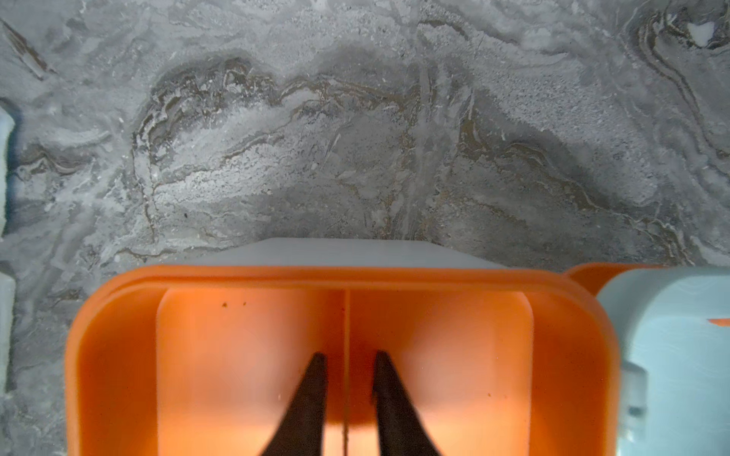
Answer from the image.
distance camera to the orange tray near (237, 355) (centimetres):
10.2
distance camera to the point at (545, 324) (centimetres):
9.7
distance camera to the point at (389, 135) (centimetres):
20.2
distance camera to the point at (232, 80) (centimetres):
19.8
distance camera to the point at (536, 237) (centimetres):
20.5
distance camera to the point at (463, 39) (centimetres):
20.1
